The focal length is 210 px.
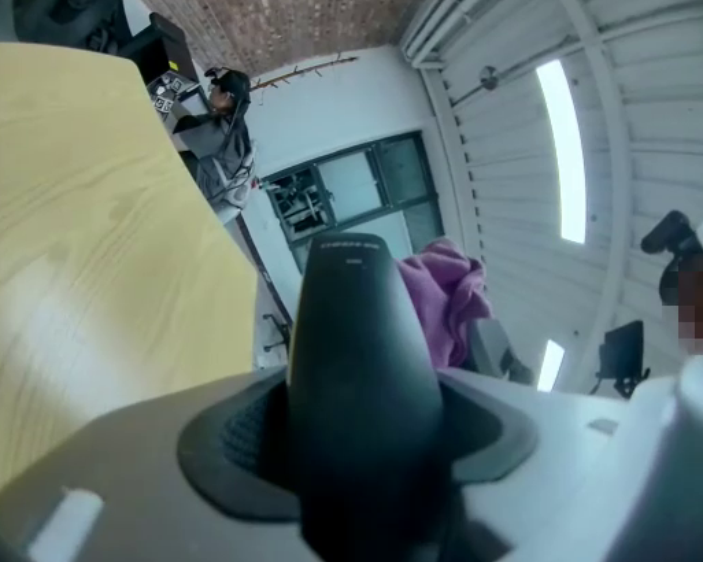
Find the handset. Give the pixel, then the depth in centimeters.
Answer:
(355,394), 7.3 centimeters

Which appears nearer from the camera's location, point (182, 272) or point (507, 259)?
point (182, 272)

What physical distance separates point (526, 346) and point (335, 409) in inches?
127.96

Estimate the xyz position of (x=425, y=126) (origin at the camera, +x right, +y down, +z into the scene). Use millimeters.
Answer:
(922, -1932, 2127)

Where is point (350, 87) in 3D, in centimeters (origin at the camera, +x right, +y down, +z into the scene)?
(-3.0, -220.2, 181.1)

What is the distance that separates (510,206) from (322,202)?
2219 millimetres

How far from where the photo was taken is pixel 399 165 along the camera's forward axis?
2.519 metres

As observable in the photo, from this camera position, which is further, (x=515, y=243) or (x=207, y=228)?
(x=515, y=243)

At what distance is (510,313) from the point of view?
237.4 cm

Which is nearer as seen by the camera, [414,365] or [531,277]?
[414,365]

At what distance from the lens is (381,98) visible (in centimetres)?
190.8

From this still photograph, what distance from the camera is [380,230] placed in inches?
109.73

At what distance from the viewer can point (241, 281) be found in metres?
0.481

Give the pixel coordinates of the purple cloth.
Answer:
[450,299]

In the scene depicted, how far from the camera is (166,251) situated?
261mm

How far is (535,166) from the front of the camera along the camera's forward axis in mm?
1315

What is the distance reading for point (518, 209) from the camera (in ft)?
5.641

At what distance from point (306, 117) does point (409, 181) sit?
1555mm

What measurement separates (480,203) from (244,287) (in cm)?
278.7
